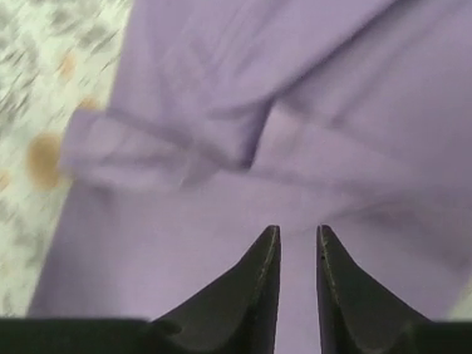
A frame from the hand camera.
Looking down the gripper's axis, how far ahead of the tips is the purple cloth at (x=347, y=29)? Approx. 5 inches.
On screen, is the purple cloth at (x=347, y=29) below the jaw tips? No.
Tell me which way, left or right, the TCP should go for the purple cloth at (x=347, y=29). Right.
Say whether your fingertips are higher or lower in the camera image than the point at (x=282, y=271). Higher.
